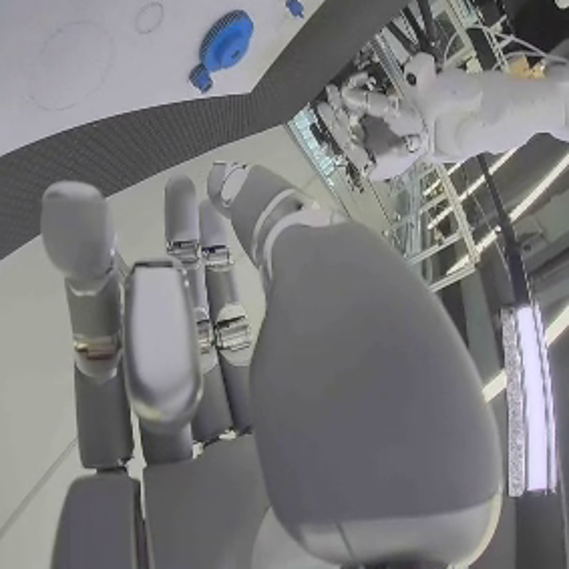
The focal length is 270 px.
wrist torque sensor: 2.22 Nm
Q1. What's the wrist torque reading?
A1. 2.22 Nm

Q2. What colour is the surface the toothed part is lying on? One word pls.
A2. White

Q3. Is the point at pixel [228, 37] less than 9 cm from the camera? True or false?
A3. False

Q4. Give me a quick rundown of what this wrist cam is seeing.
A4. A grey robotic hand with jointed fingers fills most of the foreground. Past it there's a pale surface with blue gear-like parts near the top, and a second, white robotic hand and arm at the upper right. Bright light strips and metal framing show on the right side.

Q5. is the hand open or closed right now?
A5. The hand is open, with its fingers mostly extended.

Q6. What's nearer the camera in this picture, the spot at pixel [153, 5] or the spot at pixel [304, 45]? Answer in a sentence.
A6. Of the spot at pixel [153, 5] and the spot at pixel [304, 45], the shallower in depth is the spot at pixel [153, 5].

